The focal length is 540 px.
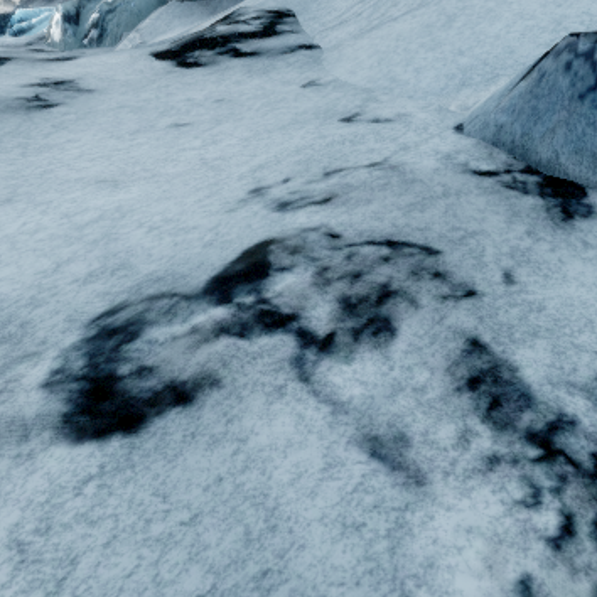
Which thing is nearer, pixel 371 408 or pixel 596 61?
pixel 371 408

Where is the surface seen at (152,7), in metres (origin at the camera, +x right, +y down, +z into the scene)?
(-2.80, -5.68, 11.52)

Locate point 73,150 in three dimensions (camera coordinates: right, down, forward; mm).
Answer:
(-1406, -916, 3666)

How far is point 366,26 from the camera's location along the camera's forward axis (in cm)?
548

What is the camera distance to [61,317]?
1.71m

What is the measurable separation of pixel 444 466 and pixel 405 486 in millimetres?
96

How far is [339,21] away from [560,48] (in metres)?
4.07

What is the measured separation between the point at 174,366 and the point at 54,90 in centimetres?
451

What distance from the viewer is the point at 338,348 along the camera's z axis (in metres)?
1.37

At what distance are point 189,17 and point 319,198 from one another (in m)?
9.56

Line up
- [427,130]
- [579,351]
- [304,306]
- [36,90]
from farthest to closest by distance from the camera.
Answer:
[36,90], [427,130], [304,306], [579,351]

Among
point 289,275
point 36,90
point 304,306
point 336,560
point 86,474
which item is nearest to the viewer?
point 336,560

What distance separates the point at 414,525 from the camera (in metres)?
0.93

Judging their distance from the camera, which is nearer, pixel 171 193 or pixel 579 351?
pixel 579 351

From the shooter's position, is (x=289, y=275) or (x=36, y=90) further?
(x=36, y=90)

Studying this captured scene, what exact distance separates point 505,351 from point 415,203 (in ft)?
3.00

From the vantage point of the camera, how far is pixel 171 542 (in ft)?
3.20

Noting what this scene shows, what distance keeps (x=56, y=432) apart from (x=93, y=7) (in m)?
13.4

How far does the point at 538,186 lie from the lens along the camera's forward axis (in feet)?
7.28

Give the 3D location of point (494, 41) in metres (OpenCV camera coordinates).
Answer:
(1.39, -1.78, 3.84)

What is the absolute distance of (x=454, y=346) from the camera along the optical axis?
134cm

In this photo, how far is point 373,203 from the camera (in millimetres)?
2123

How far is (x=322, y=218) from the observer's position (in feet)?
6.69
